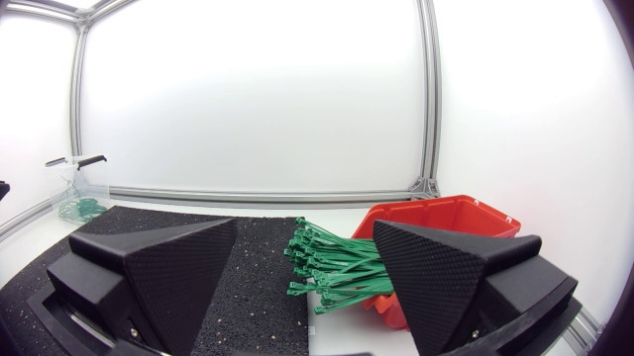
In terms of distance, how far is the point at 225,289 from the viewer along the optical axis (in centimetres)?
27.7

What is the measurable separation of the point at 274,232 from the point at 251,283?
6.34 inches

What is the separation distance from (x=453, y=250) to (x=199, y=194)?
66.2 centimetres

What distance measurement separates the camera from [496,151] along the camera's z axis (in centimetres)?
34.5

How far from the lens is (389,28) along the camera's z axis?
0.546 meters

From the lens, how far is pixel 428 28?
504 mm

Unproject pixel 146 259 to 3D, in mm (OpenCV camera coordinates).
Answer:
(-41, 23, 43)

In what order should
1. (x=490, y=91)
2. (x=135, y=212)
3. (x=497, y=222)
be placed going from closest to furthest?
(x=497, y=222), (x=490, y=91), (x=135, y=212)

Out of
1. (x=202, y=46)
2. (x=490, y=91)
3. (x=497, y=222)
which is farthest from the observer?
(x=202, y=46)

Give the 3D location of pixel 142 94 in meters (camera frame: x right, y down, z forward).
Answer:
(-0.548, -0.241, 0.570)

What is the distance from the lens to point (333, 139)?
0.622 metres

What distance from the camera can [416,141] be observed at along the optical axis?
626 mm

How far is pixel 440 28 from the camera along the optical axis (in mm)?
475

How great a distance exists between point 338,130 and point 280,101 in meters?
0.177

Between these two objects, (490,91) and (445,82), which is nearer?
(490,91)

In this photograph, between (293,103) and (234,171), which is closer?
(293,103)

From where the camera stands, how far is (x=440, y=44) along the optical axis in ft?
1.630

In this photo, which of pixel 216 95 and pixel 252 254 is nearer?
pixel 252 254

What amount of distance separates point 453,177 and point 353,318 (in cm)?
46.0

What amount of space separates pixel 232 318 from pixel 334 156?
0.495 metres

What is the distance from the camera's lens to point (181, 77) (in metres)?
0.566

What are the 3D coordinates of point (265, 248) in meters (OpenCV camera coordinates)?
(-0.077, 0.152, 0.393)

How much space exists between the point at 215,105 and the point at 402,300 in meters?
0.642
